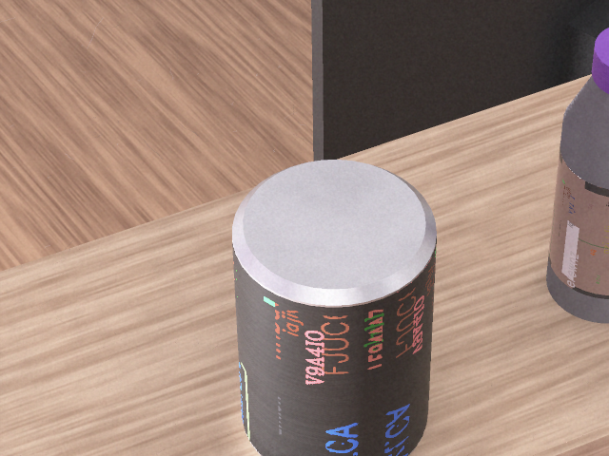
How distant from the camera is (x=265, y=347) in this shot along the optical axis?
73.2 centimetres

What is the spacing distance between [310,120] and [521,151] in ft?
2.66

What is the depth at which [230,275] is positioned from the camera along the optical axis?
85.7cm

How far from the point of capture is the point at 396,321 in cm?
71.7

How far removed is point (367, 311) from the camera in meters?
0.70

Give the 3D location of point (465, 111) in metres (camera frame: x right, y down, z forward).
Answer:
(0.105, -0.076, 1.307)

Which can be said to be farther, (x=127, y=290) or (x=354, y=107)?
(x=354, y=107)

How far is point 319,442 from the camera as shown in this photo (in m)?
0.76

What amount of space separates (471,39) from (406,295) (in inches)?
22.63

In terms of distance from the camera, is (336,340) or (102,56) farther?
(102,56)

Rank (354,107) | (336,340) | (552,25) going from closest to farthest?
(336,340)
(354,107)
(552,25)

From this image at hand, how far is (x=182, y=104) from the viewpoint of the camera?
5.671 feet

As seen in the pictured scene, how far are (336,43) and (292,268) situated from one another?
44.6 cm

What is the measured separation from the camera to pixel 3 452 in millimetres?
792

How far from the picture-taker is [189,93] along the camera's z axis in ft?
5.70

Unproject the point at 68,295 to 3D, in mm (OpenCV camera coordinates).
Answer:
(-100, 29, 850)

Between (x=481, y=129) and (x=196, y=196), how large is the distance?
0.75 meters
